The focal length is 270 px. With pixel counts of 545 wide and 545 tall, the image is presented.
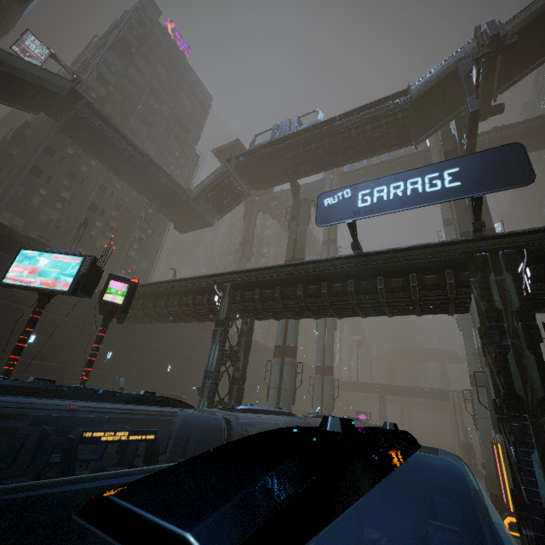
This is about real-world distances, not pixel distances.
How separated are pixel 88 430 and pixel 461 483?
7487 millimetres

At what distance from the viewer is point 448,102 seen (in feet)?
79.2

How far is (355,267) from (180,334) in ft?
74.4

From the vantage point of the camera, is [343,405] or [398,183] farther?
[343,405]

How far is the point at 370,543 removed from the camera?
14.1ft

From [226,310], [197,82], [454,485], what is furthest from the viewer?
[197,82]

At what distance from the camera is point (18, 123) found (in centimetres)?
4756

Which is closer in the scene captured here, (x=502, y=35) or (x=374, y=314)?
(x=374, y=314)

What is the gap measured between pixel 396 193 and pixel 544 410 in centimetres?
880

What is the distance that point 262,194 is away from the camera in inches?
2034

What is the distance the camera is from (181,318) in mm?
20250

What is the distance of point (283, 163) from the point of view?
30141 mm

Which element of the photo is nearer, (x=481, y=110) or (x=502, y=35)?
(x=502, y=35)

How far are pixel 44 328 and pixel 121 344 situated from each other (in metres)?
5.87

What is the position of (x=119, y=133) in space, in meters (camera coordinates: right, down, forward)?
(-14.86, -13.53, 26.48)

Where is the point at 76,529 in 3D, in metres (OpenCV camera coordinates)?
(-4.69, 6.13, 6.51)

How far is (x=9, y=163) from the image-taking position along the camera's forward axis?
98.1 feet

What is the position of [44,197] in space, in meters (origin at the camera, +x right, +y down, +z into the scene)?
(-23.86, -7.81, 28.55)

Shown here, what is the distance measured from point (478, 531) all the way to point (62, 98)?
35.6 m

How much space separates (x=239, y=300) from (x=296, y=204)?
18280 mm

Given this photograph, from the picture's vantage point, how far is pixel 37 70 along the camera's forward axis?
21734 mm

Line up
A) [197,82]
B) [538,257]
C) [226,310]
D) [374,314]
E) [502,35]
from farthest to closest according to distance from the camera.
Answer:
[197,82] > [502,35] > [226,310] > [374,314] > [538,257]

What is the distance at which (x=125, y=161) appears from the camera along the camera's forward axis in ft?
94.1
